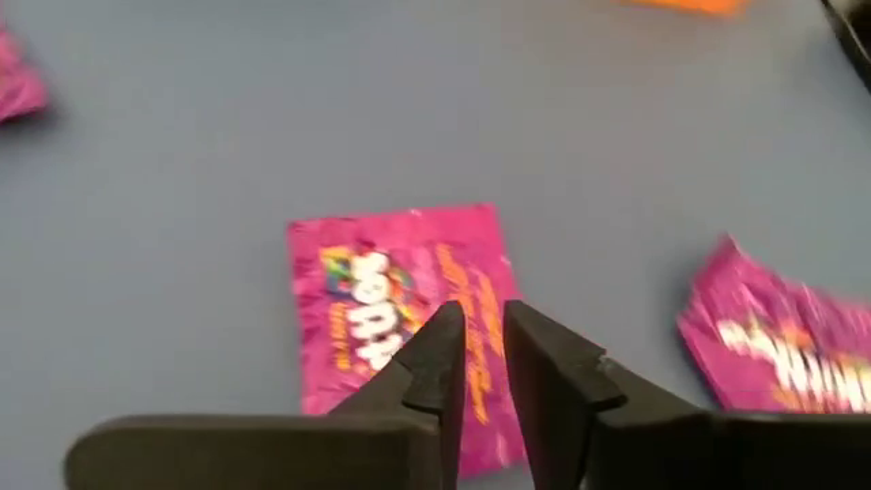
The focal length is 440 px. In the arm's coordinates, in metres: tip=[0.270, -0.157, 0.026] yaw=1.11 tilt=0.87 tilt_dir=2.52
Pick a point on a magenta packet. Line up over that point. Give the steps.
Magenta packet: at (402, 320)
Where the gripper would land: (452, 361)
Error right in the image ≈ -0.017 m
Error up in the image ≈ 0.011 m
Image right, in the arm's axes = (cos(yaw), sin(yaw)) = (cos(1.11), sin(1.11)) = (0.445, 0.896)
Image up, in the arm's axes = (-sin(yaw), cos(yaw)) = (-0.896, 0.445)
Move = error right × image right + error up × image up = -0.017 × (0.445, 0.896) + 0.011 × (-0.896, 0.445) = (-0.017, -0.010) m
Goal = tip + move = (0.270, -0.157) + (-0.017, -0.010) = (0.253, -0.167) m
Distance to move = √((-0.017)² + (-0.010)²) = 0.01972 m
Lined up before the move (within 0.02 m)? 0.01972 < 0.02, so yes
